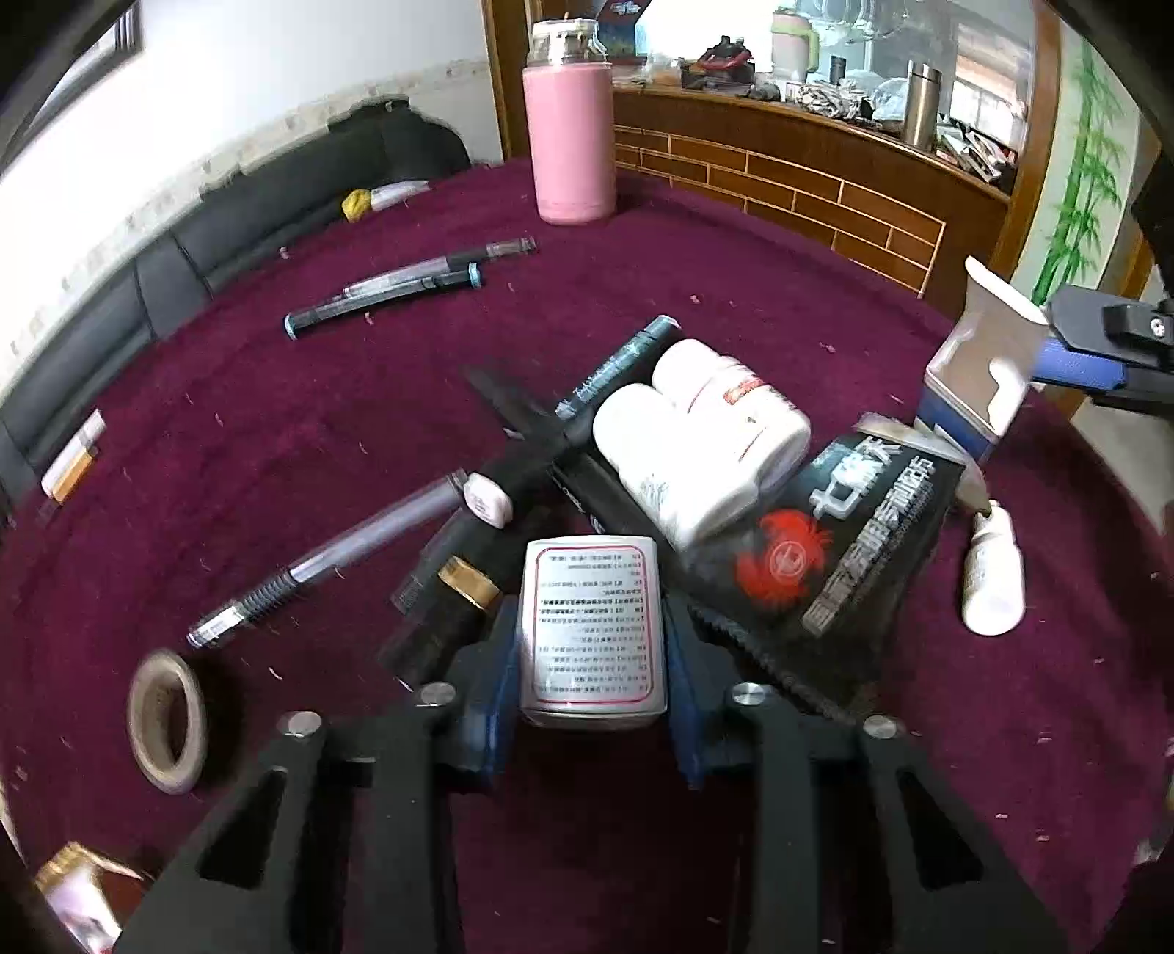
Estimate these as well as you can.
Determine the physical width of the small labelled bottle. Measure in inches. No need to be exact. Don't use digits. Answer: One inch.
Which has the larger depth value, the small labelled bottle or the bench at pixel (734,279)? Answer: The bench.
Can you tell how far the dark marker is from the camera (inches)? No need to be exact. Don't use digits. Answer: Seven inches.
